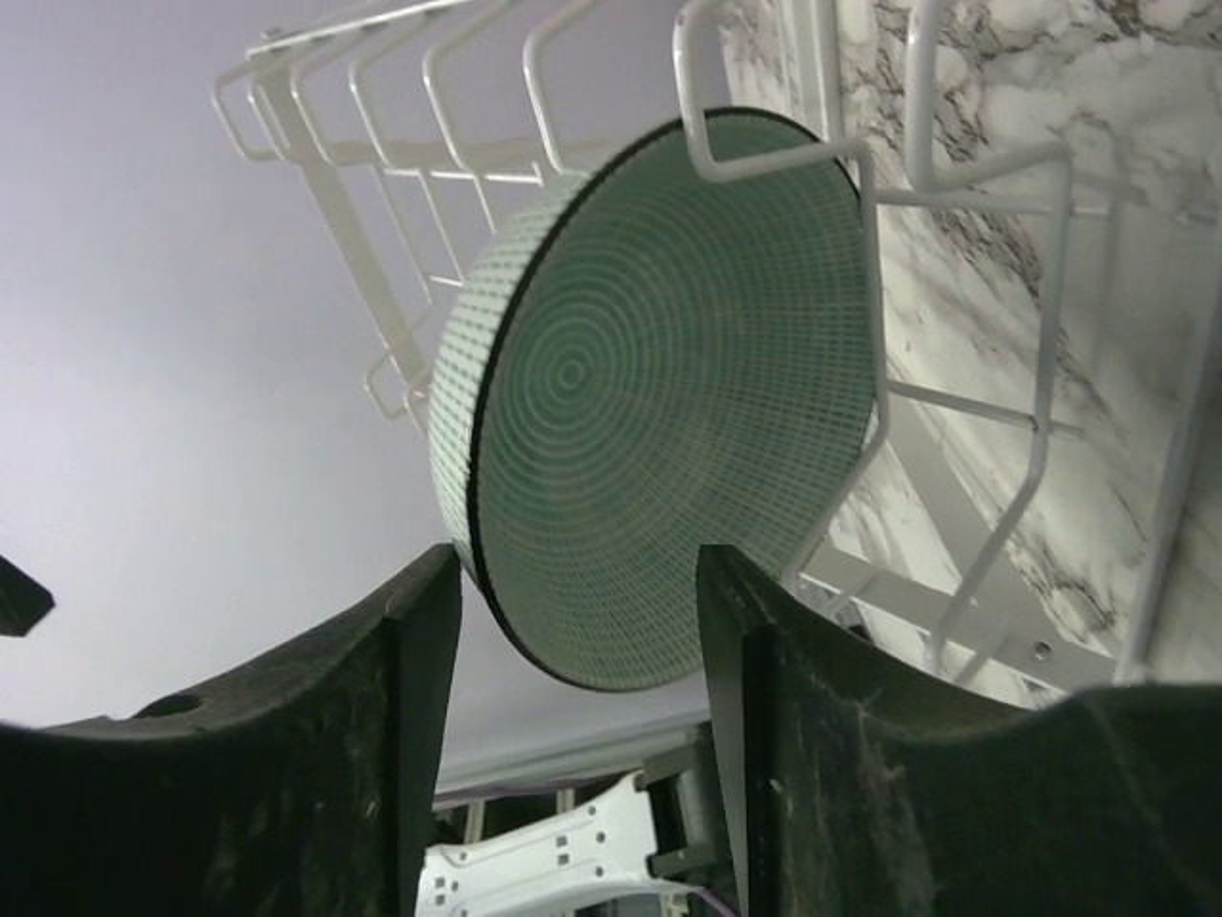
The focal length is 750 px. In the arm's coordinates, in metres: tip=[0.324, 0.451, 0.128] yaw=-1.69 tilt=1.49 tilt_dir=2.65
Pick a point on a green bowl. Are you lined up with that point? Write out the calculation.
Green bowl: at (655, 392)
Going straight down, the gripper lands at: (580, 554)
Offset right in the picture ≈ -0.012 m (measured parallel to the ground, though from here the point appears right of the landing spot)
Offset up in the picture ≈ -0.040 m (measured parallel to the ground, though from here the point appears above the landing spot)
Picture right, in the arm's axes = (cos(yaw), sin(yaw)) = (cos(-1.69), sin(-1.69)) = (-0.119, -0.993)
Picture up, in the arm's axes = (-sin(yaw), cos(yaw)) = (0.993, -0.119)
Move = offset right * picture right + offset up * picture up = -0.012 * (-0.119, -0.993) + (-0.040) * (0.993, -0.119) = (-0.038, 0.017) m
Target = tip + move = (0.324, 0.451) + (-0.038, 0.017) = (0.286, 0.468) m
Length of the move = sqrt((-0.038)^2 + 0.017^2) = 0.042 m
Lined up (within 0.02 m)? 0.042 >= 0.02, so no
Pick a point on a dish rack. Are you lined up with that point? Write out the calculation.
Dish rack: at (358, 39)
Going straight down, the gripper lands at: (580, 554)
Offset right in the picture ≈ -0.104 m
Offset up in the picture ≈ -0.124 m (measured parallel to the ground, though from here the point appears above the landing spot)
Picture right, in the arm's axes = (cos(yaw), sin(yaw)) = (cos(-1.69), sin(-1.69)) = (-0.119, -0.993)
Picture up, in the arm's axes = (-sin(yaw), cos(yaw)) = (0.993, -0.119)
Move = offset right * picture right + offset up * picture up = -0.104 * (-0.119, -0.993) + (-0.124) * (0.993, -0.119) = (-0.111, 0.118) m
Target = tip + move = (0.324, 0.451) + (-0.111, 0.118) = (0.213, 0.569) m
Length of the move = sqrt((-0.111)^2 + 0.118^2) = 0.162 m
Lined up (within 0.02 m)? 0.162 >= 0.02, so no
